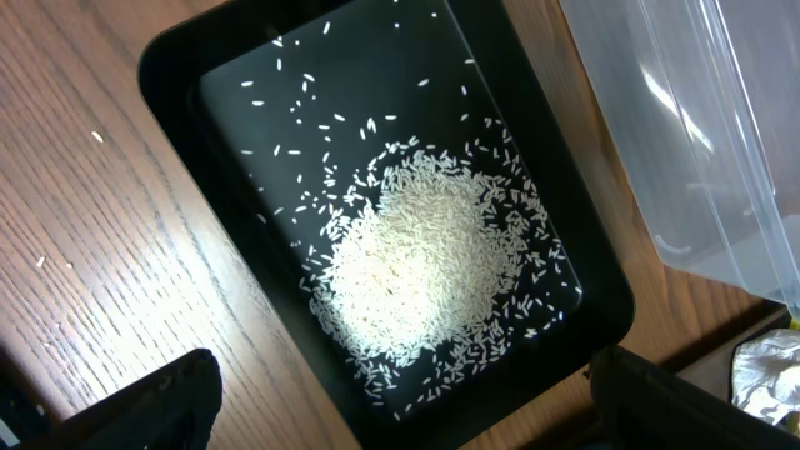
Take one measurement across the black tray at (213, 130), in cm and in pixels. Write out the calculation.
Actual span ≈ 19.3 cm
Edges: (254, 274), (542, 96)
Apparent span = sqrt((542 - 254)^2 + (274 - 96)^2) = 339 px
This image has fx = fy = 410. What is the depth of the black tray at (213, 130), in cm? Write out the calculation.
Depth = focal length * actual span / apparent span = 410 * 19.3 / 339 = 23.3 cm
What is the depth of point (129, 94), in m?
0.223
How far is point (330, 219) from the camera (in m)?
0.247
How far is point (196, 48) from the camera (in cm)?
20.7
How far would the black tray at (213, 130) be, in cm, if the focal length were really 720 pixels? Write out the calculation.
Depth = focal length * actual span / apparent span = 720 * 19.3 / 339 = 41.0 cm
